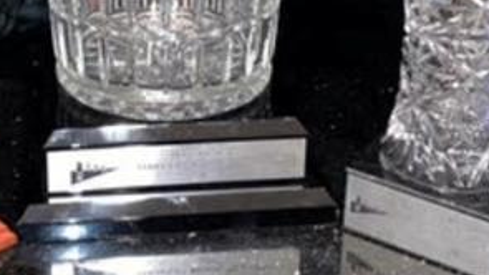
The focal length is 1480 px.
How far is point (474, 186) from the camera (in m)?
0.777
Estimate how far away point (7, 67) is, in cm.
97.8
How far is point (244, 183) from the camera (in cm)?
80.3
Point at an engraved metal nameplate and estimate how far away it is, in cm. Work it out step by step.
Pixel: (174, 154)
Edges: (45, 161), (304, 148)
Span in pixels = √((304 − 45)² + (161 − 148)²) = 259 px
Actual span ≈ 13.8 cm
Distance from the camera = focal length × actual span ÷ span in pixels = 1480 × 13.8 ÷ 259 = 78.9 cm
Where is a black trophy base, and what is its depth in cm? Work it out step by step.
Pixel: (173, 212)
Edges: (17, 222), (335, 206)
Span in pixels = √((335 − 17)² + (222 − 206)²) = 318 px
Actual span ≈ 17.0 cm
Distance from the camera = focal length × actual span ÷ span in pixels = 1480 × 17.0 ÷ 318 = 79.1 cm
